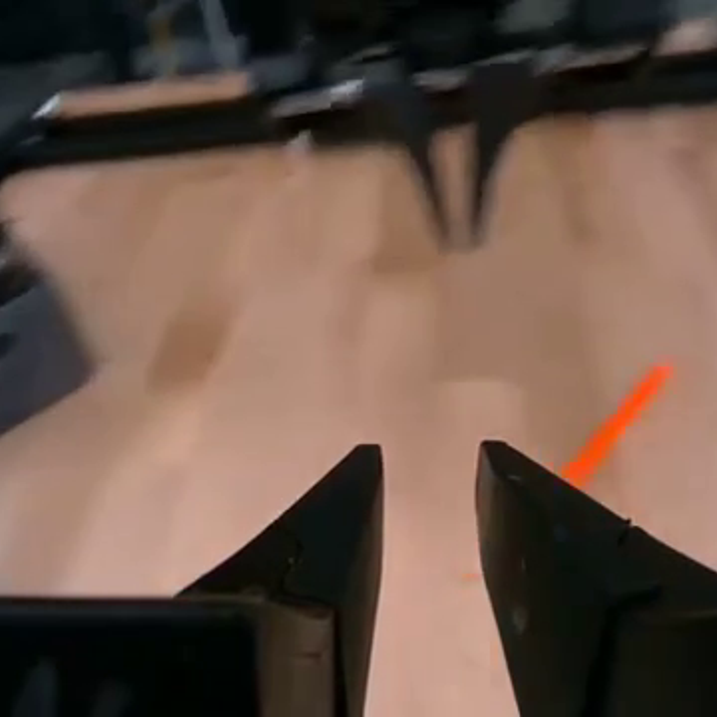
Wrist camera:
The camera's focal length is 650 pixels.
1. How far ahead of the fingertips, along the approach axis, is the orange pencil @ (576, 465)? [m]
0.199 meters
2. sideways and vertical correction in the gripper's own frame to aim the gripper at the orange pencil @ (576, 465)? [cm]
9.6 centimeters right, then 10.6 centimeters down
